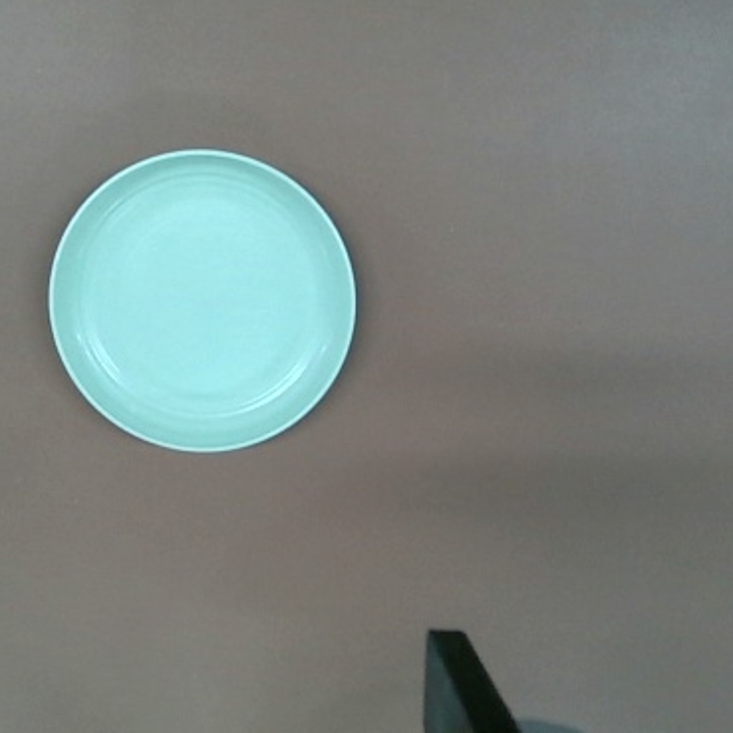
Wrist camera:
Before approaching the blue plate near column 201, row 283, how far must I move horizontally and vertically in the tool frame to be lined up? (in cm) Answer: You'd move 2.3 cm to the left and 7.4 cm up.
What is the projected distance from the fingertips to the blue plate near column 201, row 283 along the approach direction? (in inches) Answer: Still 14.2 in.
